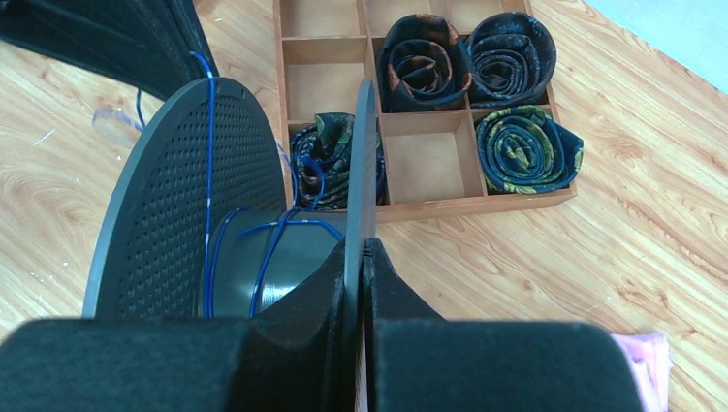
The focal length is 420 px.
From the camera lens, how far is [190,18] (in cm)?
16.2

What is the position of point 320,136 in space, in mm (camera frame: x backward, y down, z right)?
(-351, -59, -36)

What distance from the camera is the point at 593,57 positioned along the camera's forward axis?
465 mm

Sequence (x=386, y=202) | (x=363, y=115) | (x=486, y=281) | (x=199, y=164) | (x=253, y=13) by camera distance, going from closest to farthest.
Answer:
(x=363, y=115) → (x=199, y=164) → (x=386, y=202) → (x=486, y=281) → (x=253, y=13)

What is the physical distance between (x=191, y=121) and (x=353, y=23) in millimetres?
346

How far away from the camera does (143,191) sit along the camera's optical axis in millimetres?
122

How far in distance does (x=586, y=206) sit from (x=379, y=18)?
0.976 feet

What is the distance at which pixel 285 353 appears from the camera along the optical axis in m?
0.044

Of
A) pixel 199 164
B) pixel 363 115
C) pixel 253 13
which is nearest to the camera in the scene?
pixel 363 115

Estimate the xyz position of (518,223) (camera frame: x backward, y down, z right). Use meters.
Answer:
(-0.412, 0.017, 0.154)

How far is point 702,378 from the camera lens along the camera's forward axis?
38.9 centimetres

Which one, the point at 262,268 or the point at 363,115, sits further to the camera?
the point at 262,268

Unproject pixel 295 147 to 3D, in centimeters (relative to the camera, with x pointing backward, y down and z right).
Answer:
(-36.7, -5.1, -6.0)

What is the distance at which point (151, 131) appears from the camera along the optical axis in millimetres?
126

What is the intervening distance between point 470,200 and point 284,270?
0.239 metres

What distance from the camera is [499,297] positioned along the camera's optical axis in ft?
1.290

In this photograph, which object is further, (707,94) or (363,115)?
(707,94)

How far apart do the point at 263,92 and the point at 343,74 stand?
84 millimetres

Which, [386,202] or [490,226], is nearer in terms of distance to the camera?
[386,202]

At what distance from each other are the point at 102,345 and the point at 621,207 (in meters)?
0.487

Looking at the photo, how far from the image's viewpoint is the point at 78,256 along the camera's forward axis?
14.73 inches

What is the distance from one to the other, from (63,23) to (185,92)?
58 mm

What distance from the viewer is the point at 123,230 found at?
11.3 centimetres
